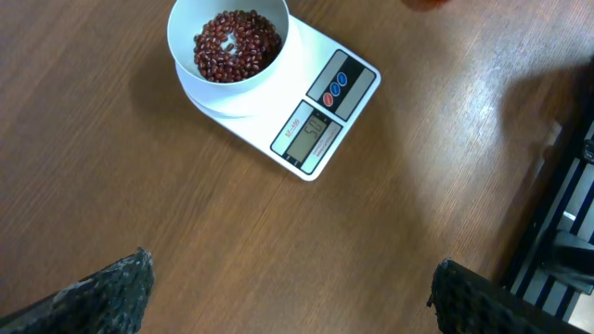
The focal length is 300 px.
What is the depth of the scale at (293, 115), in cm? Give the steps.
Real span ≈ 15.2 cm
Edges: (237, 135), (309, 27)
Span in the image = √((309 - 237)² + (135 - 27)²) = 130 px
Distance from the camera = focal length · real span / span in the image = 300 · 15.2 / 130 = 35.1 cm
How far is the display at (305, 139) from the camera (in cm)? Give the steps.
Real span ≈ 5.1 cm
Edges: (294, 157), (320, 119)
Span in the image = √((320 - 294)² + (157 - 119)²) = 46 px
Distance from the camera = focal length · real span / span in the image = 300 · 5.1 / 46 = 33.3 cm
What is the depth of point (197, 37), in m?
0.329
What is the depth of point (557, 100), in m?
0.348
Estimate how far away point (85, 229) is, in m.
0.352
